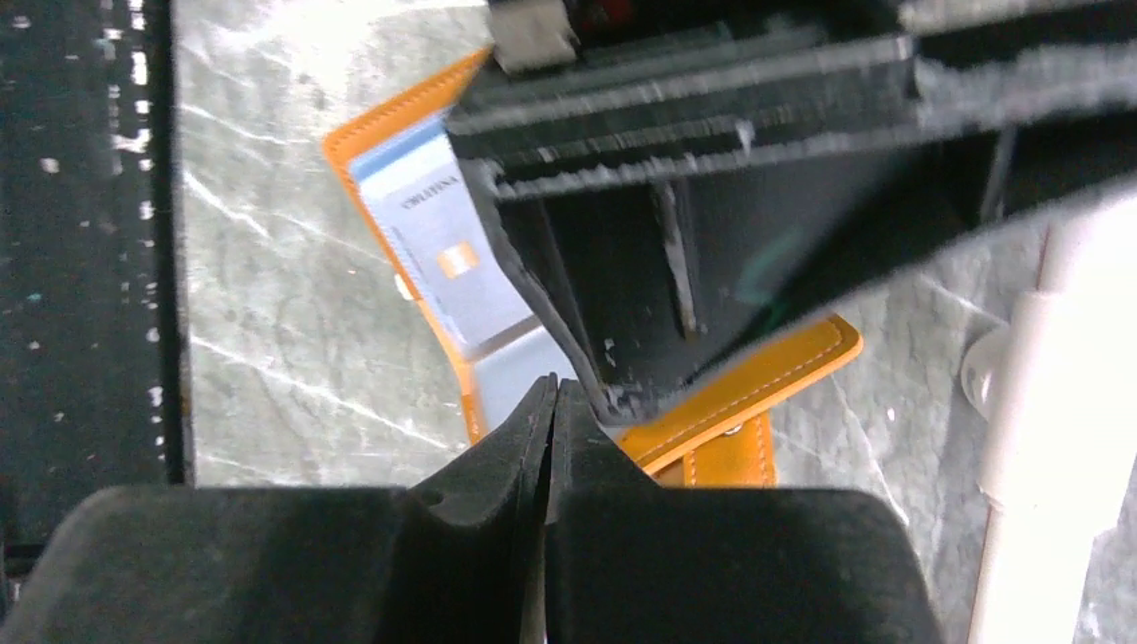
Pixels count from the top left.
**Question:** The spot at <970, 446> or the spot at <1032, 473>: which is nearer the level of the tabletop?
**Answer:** The spot at <970, 446> is lower.

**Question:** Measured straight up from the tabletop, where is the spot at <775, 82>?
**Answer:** It's 13.9cm up.

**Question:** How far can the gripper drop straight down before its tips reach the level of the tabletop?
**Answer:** The drop is 5.5cm.

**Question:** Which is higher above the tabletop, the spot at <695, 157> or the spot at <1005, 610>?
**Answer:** It's the spot at <695, 157>.

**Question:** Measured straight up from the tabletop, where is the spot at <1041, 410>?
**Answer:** Its height is 5.4cm.

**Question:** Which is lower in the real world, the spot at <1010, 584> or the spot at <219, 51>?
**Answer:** The spot at <219, 51> is lower.

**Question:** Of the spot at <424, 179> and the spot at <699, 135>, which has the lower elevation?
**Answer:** The spot at <424, 179> is lower.

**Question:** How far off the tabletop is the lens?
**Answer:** It's 19.9cm up.

